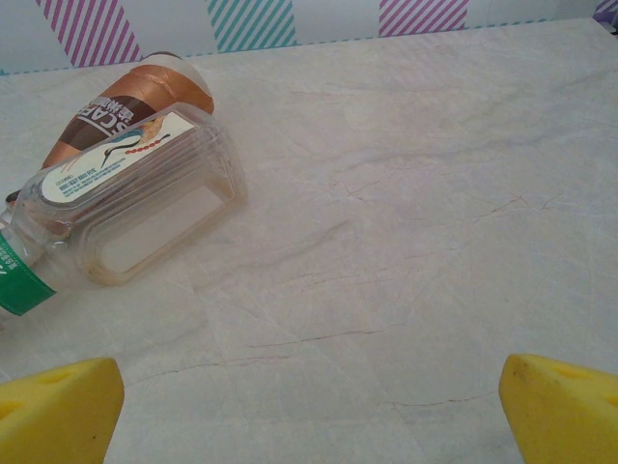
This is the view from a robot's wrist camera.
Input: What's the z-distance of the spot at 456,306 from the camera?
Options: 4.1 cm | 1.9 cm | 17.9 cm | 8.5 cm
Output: 17.9 cm
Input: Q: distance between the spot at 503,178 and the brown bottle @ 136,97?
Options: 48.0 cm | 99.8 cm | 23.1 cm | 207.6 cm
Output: 23.1 cm
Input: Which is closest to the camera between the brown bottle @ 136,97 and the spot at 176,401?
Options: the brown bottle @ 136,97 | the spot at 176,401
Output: the spot at 176,401
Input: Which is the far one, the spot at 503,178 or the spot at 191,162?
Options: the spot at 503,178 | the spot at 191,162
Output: the spot at 503,178
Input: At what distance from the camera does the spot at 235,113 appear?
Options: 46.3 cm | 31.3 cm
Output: 31.3 cm
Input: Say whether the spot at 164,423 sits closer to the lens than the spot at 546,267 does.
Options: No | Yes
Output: Yes
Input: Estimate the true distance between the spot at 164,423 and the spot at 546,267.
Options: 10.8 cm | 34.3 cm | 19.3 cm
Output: 19.3 cm
